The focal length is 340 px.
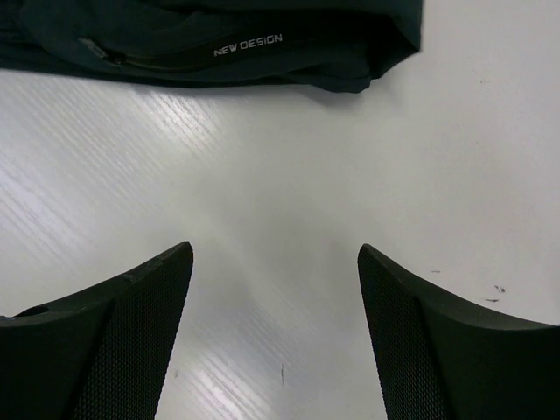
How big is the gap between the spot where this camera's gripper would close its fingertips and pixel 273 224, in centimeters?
8.0

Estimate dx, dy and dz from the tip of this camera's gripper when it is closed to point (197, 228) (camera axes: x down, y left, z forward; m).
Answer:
(-0.007, 0.049, 0.071)

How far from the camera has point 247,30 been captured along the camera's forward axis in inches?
7.93

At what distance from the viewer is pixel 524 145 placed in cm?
25.1

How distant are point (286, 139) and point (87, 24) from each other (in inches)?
4.99

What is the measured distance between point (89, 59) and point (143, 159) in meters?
0.061

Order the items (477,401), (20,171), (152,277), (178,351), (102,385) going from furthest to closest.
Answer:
(178,351)
(20,171)
(152,277)
(102,385)
(477,401)

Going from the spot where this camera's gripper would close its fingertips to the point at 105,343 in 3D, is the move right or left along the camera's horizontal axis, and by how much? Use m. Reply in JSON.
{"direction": "left", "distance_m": 0.036}

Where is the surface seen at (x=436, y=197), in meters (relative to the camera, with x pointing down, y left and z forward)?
(-0.009, -0.109, 0.245)

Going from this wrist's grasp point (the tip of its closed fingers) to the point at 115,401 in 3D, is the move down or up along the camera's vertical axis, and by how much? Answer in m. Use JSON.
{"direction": "down", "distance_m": 0.029}

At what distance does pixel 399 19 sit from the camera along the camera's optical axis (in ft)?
0.636

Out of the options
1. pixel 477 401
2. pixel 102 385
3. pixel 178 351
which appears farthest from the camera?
pixel 178 351

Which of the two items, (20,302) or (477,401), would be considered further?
(20,302)

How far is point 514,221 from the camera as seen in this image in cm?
25.8

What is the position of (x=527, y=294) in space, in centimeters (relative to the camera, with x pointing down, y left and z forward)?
(6.7, -19.3, 26.9)

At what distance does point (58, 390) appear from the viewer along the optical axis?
0.067 meters

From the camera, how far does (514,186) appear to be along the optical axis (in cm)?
25.4

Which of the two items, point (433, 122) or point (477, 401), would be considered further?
point (433, 122)

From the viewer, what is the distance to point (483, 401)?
0.193ft

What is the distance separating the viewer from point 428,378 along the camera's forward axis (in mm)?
75

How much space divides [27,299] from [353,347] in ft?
0.703

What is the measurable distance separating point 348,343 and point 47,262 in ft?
0.670

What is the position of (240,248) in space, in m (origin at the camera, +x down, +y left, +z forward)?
(0.025, 0.028, 0.226)

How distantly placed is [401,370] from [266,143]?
0.159m

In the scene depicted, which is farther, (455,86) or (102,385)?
(455,86)

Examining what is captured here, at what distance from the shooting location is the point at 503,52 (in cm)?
23.9

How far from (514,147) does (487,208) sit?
0.159 feet
